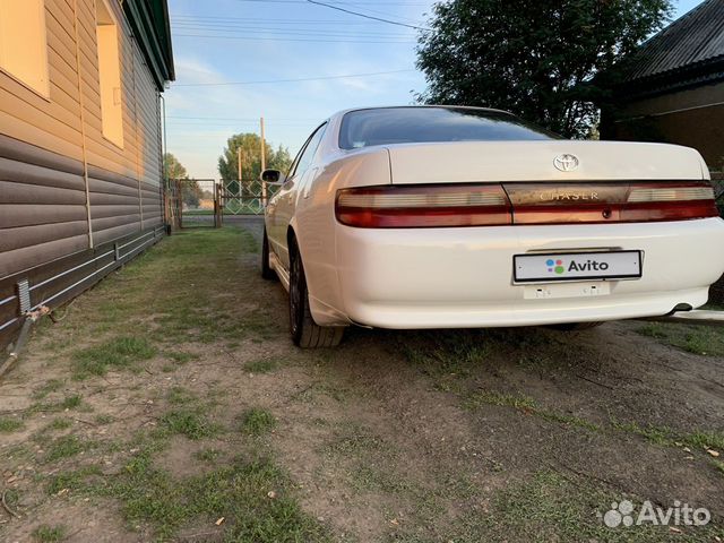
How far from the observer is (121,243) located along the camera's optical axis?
665 cm

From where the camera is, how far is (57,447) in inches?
73.7

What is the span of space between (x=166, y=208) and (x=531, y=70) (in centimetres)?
1246

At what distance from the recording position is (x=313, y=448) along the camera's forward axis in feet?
6.29

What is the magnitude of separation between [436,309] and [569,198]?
2.37ft

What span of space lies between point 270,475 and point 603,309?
1550mm

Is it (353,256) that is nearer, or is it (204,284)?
(353,256)

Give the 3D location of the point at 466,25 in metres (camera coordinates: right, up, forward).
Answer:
(3.48, 8.19, 16.62)

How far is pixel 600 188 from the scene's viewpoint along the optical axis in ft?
6.91

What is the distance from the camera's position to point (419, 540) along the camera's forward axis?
142 centimetres

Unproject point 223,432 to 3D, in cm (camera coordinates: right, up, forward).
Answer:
(-56, -65, 201)

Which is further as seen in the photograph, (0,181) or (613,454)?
(0,181)

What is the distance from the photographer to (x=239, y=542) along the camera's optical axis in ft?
4.51

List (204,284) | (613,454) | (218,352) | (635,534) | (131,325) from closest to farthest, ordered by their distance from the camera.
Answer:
(635,534)
(613,454)
(218,352)
(131,325)
(204,284)

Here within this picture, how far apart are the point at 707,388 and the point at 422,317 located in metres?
1.56

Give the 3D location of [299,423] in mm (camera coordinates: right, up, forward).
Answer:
(-266, -646, 2119)

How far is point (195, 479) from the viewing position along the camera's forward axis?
5.50 ft

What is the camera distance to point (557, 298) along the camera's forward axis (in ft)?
6.96

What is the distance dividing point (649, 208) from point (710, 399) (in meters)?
0.95

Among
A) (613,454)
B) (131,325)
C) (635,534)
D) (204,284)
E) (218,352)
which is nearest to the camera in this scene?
(635,534)

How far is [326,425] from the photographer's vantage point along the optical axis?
2105 mm

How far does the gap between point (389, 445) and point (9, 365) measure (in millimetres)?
2118

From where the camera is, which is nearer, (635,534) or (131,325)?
(635,534)
